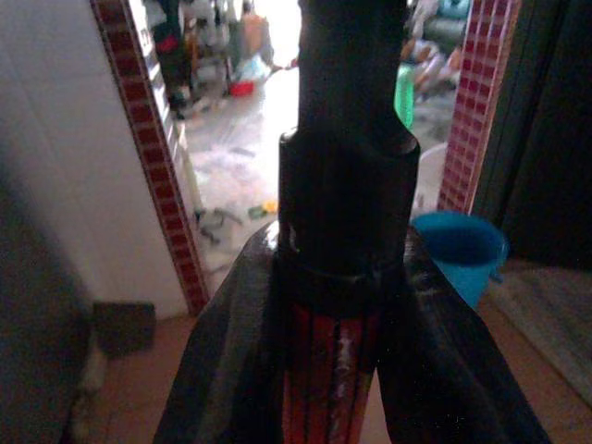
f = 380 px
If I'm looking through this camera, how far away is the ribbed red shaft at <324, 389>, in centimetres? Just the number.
7.8
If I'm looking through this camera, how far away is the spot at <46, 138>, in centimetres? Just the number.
81.4
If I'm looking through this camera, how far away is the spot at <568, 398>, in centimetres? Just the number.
87.9
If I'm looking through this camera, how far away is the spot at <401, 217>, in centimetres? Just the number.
6.2
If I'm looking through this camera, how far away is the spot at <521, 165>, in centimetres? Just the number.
110.3
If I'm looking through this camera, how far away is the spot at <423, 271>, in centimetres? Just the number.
7.0
